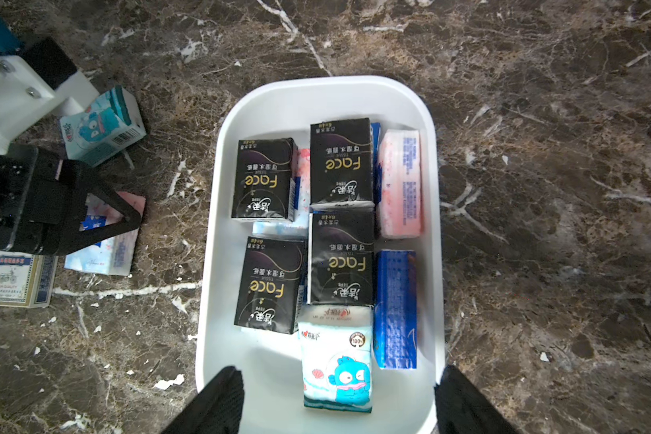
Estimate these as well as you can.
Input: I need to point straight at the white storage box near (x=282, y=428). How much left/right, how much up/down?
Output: 1.5 in left / 4.4 in down.
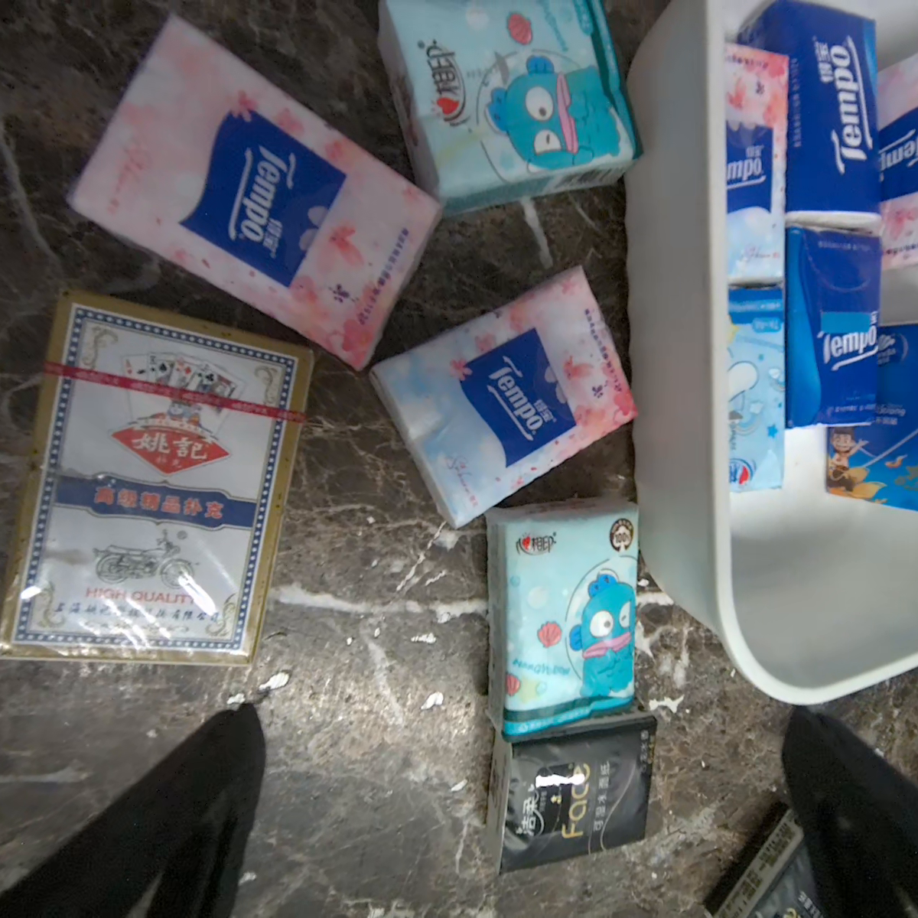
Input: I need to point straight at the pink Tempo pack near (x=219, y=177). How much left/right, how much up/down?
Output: 3.1 in left / 3.4 in up.
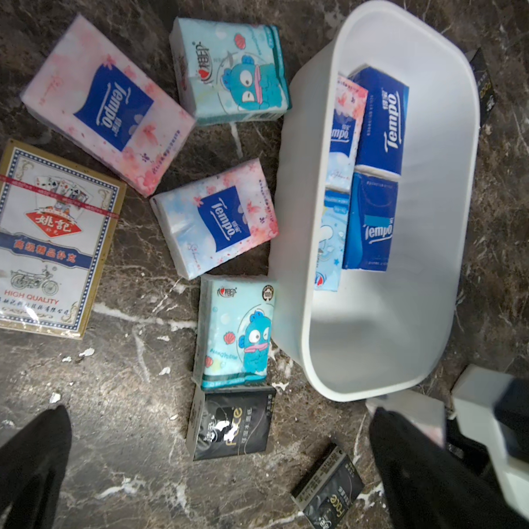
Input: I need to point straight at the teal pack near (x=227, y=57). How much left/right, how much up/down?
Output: 0.0 in right / 4.2 in up.
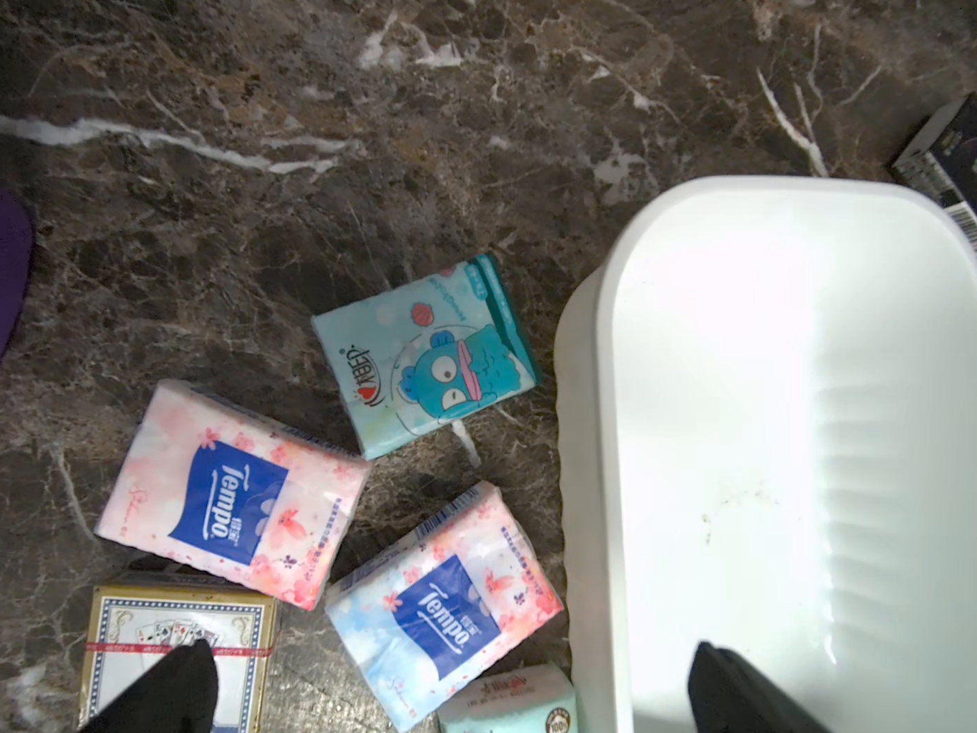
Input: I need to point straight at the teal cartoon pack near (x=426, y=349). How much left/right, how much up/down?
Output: 0.5 in left / 1.1 in up.
